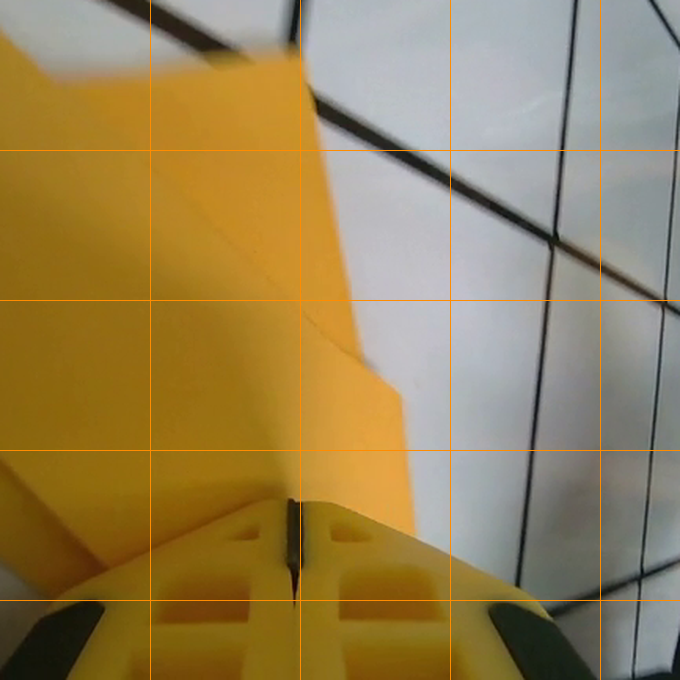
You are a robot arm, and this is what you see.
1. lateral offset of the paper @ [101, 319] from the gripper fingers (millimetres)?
Left: 22 mm.
